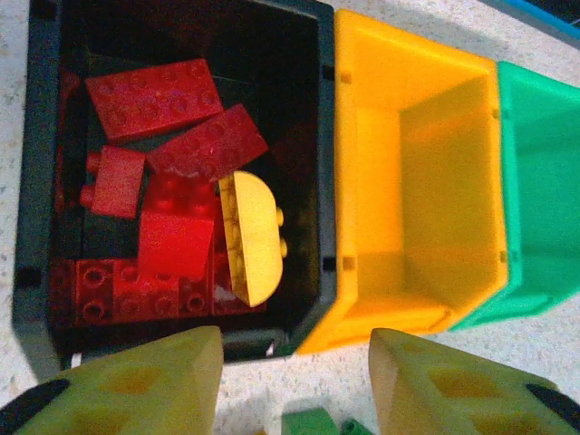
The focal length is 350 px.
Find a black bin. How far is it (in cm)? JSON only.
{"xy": [36, 181], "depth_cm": 11.4}
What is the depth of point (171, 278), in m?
0.181
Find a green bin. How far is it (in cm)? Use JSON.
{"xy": [544, 172], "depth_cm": 29.7}
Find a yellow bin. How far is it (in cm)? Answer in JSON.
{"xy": [435, 145], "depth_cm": 25.0}
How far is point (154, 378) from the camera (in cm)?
7.0
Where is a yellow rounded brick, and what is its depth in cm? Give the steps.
Pixel: (249, 236)
Endpoints: (247, 172), (263, 302)
Apparent span = sqrt((263 - 247)**2 + (302 - 172)**2) = 131 px
Real span ~ 6.2 cm
Depth = focal length * real span / apparent span = 350 * 6.2 / 131 = 16.6 cm
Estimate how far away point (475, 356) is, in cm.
7.2
